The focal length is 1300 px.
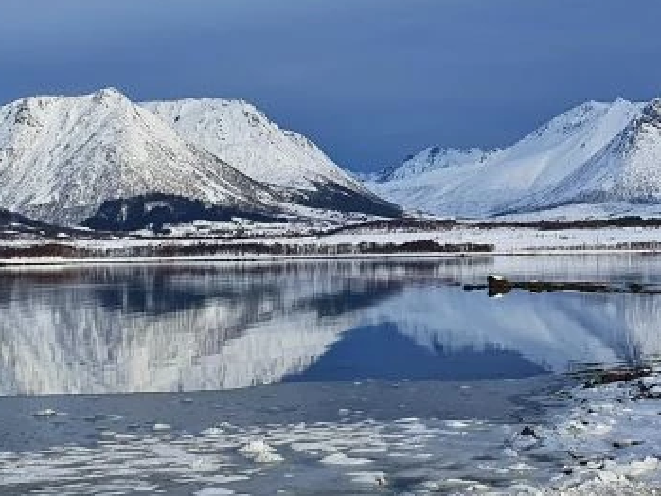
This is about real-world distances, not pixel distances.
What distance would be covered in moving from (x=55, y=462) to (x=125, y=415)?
22.9 feet

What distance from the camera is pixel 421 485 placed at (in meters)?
23.8

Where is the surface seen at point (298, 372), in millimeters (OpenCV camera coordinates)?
(-1093, 4220, 44361)

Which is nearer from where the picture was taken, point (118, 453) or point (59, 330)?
point (118, 453)

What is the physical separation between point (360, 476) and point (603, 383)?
673 inches

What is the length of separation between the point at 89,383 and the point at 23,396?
11.1 feet

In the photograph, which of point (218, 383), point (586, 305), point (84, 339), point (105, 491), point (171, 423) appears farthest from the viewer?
point (586, 305)

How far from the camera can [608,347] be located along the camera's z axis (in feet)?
170

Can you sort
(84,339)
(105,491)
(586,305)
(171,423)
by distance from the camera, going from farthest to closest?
(586,305) → (84,339) → (171,423) → (105,491)

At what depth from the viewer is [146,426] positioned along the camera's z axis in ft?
103

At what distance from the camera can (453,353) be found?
51.2m

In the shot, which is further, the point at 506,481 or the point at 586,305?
the point at 586,305

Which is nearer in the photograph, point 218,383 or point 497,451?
point 497,451

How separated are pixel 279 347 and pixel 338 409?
1841cm

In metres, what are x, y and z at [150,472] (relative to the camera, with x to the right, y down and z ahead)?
(-3.50, 4.36, 25.41)

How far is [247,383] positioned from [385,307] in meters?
37.5

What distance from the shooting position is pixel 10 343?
55.3m

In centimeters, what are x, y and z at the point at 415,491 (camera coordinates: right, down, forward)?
(152, 434, 2328)

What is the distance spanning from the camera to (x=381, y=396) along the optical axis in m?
37.4

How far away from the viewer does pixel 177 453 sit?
90.1ft

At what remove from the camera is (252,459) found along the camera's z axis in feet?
87.6

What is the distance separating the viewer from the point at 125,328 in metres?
62.4

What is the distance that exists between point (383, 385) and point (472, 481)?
641 inches
